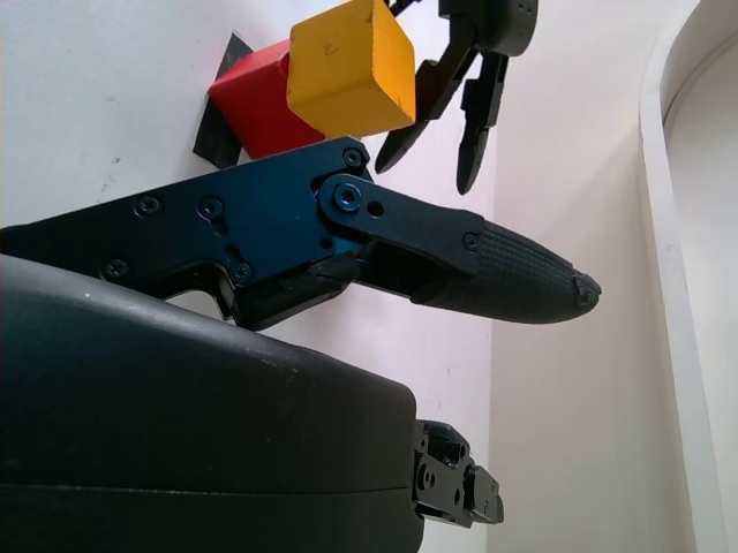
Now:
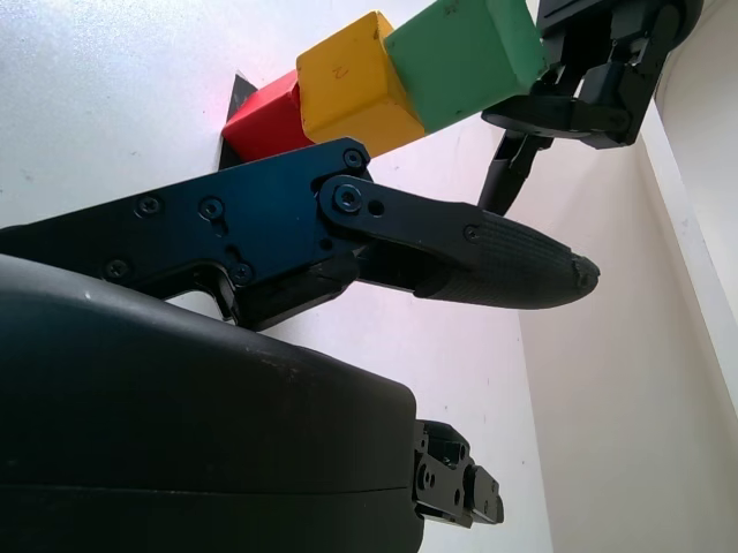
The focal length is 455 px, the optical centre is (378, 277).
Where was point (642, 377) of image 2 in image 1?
[603, 388]
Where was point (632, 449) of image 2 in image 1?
[580, 455]
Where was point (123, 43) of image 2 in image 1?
out of view
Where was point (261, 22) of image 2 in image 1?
out of view
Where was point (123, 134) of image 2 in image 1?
[104, 79]
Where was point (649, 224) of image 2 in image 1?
[636, 241]
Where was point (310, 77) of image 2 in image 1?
[301, 50]
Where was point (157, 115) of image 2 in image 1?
[142, 64]
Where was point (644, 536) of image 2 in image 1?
[576, 536]
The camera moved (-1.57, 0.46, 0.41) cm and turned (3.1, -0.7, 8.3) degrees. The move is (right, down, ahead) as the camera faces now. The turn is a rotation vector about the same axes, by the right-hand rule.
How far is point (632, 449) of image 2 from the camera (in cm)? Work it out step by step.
Match in image 1: (580, 455)
Lens distortion: small
With the camera's turn undone = (580, 455) rotated by (-3.1, 0.7, -8.3) degrees = (617, 452)
Shift in x = 617 - 632 = -15 px
Pixels from centre = 617 - 378 = 239 px
Depth = (focal length × move right - pixels from centre × move ahead) / shift = (455 × (-1.57) - 239 × 0.41) / (-15) = (-714.35 - 97.99) / (-15) = -812.34 / (-15) = 54.2 cm
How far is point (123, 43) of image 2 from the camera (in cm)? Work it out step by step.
Match in image 1: out of view, so can't triangulate
Depth by eye ≈ 20.3 cm
